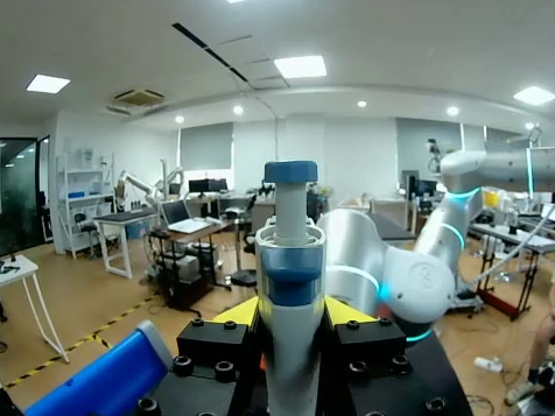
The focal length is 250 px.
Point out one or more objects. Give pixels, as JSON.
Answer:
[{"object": "pipette", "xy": [289, 266]}]

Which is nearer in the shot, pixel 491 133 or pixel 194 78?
pixel 194 78

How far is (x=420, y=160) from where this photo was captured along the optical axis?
15.466 feet

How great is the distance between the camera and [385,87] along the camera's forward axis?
319.3 cm

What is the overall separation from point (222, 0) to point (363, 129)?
13.666ft

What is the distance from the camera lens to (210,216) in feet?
17.959

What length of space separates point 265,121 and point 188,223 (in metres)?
3.820

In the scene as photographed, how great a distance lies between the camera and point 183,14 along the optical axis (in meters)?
1.518

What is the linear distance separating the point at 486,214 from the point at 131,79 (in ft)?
19.056

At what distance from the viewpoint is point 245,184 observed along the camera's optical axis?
5.696m

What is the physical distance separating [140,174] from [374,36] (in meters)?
5.182

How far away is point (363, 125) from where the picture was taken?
16.010 ft

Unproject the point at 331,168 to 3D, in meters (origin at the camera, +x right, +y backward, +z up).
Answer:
(1.142, -5.109, 0.838)

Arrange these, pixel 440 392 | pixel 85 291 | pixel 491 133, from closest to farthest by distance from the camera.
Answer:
pixel 440 392
pixel 85 291
pixel 491 133

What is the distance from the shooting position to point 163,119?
15.637 feet

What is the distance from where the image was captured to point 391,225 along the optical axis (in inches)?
81.64

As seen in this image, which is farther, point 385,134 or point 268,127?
point 268,127

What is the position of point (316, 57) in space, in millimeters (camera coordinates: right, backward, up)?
(431, -2452, 1733)
